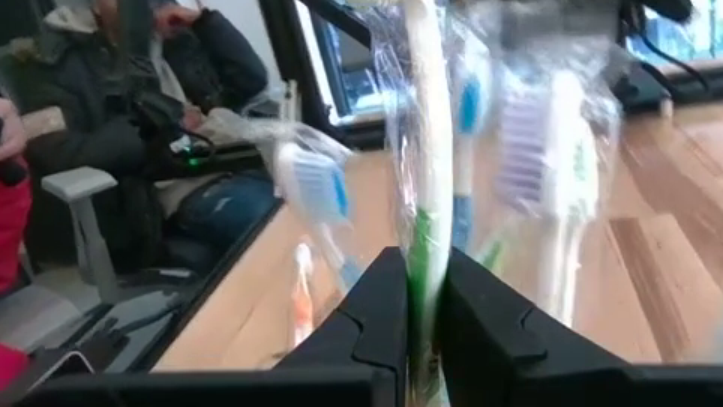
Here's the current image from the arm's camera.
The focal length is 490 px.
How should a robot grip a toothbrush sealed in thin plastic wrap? Gently but firmly, by the handle
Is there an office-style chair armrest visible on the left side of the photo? Yes, there is
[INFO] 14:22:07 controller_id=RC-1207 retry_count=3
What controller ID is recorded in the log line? The controller ID is RC-1207.
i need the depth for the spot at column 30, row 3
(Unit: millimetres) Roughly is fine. The distance between the lens and the spot at column 30, row 3 is 2232 mm.
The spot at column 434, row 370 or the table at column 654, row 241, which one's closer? Of the table at column 654, row 241 and the spot at column 434, row 370, nearest the camera position is the spot at column 434, row 370.
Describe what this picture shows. A black gripper holds a plastic-wrapped toothbrush with a green and white handle, with more toothbrushes above a wooden tabletop and people seated in the background.
